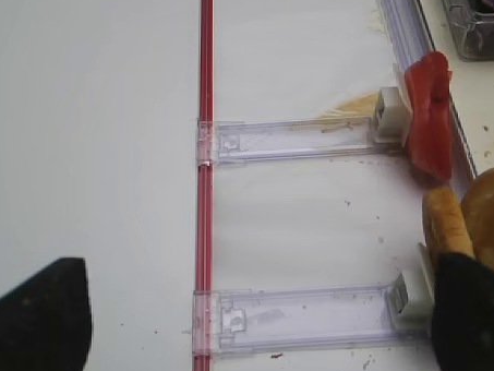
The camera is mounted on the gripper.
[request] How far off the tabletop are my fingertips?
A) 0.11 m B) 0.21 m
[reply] B) 0.21 m
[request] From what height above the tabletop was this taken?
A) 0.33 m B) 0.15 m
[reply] A) 0.33 m
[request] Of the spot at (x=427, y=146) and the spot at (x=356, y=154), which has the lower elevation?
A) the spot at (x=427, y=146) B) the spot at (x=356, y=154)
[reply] B) the spot at (x=356, y=154)
